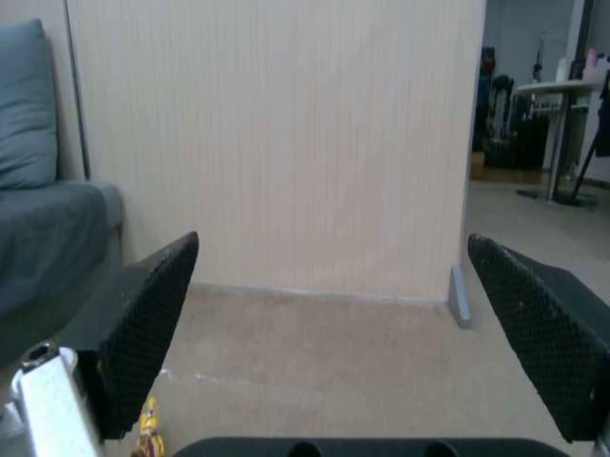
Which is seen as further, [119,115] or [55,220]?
[119,115]

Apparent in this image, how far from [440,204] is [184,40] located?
940 millimetres

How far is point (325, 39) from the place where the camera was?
95.6cm

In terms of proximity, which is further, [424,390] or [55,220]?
[55,220]

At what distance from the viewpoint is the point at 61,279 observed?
2.869 feet

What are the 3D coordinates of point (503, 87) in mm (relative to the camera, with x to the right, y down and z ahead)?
(2976, -1576, 4591)

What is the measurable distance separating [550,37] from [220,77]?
6.058 meters

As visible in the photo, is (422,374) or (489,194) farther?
(489,194)

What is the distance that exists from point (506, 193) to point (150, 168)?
322.8 centimetres

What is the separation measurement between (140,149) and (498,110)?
4.972m

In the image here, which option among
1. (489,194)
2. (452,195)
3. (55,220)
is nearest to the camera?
(55,220)

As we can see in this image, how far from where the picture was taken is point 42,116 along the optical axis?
102.6 cm

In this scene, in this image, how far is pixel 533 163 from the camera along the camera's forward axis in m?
4.663

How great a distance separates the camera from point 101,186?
109.2cm

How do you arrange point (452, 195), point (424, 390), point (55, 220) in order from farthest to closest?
point (452, 195) > point (55, 220) > point (424, 390)

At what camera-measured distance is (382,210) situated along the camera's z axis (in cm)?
105.3

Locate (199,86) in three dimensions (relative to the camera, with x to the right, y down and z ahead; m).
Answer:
(-0.357, -0.356, 1.033)

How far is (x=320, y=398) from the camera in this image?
704mm

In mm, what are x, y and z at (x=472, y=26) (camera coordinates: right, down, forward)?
(488, -441, 894)

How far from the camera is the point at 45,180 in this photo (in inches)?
39.54

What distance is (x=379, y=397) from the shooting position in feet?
2.327

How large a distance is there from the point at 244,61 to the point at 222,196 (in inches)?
13.99

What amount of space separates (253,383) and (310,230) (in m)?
0.470
